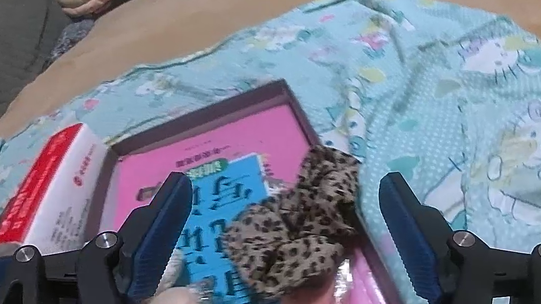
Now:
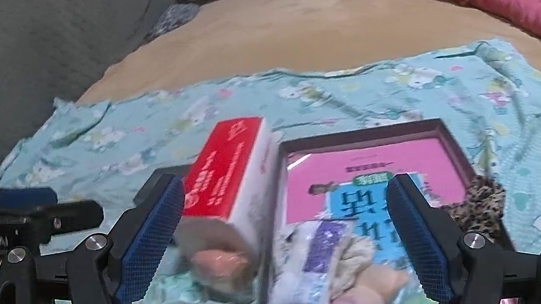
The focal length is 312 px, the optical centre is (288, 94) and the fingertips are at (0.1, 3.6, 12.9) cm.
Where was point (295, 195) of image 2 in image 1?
[123, 205]
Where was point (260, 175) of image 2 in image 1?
[76, 188]
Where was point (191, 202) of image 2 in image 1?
[5, 228]
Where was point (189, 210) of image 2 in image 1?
[1, 237]
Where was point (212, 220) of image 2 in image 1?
[14, 245]
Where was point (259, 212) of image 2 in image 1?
[73, 230]
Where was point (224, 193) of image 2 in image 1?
[26, 214]
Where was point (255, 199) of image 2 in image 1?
[66, 216]
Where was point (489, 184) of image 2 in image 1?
[330, 158]
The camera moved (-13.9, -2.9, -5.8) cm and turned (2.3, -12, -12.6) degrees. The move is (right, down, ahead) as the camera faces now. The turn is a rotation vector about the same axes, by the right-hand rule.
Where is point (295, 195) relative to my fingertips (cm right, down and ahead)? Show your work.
In image 1: (123, 205)
Lens distortion: too large to triangulate
Depth ≈ 35.9 cm
Right of the camera ≈ 0.8 cm
Down from the camera ≈ 12.1 cm
From the fingertips = (right, down, depth) − fingertips = (0.8, 12.1, 35.9) − (0.1, 3.6, 12.9) = (0.7, 8.5, 23.0) cm
If I closed now, would that point be between the fingertips? no
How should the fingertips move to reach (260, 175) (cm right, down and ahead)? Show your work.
In image 1: (76, 188)
Lens distortion: too large to triangulate
Depth ≈ 33.6 cm
Right of the camera ≈ -3.1 cm
Down from the camera ≈ 9.0 cm
From the fingertips = (right, down, depth) − fingertips = (-3.1, 9.0, 33.6) − (0.1, 3.6, 12.9) = (-3.2, 5.4, 20.7) cm
If I closed now, would that point be between the fingertips? no
